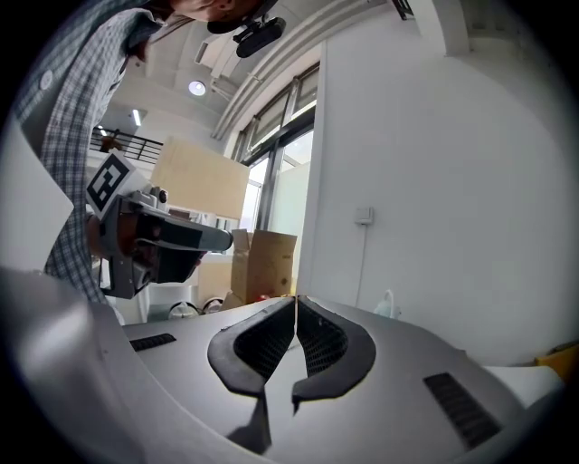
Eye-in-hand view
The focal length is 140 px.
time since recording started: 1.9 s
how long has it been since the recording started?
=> it's been 1.9 seconds since the recording started.
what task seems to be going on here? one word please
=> unclear
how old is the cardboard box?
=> can't tell from a photo
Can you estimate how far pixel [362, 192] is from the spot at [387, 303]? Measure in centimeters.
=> 50.8 cm
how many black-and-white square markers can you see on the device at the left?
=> just one
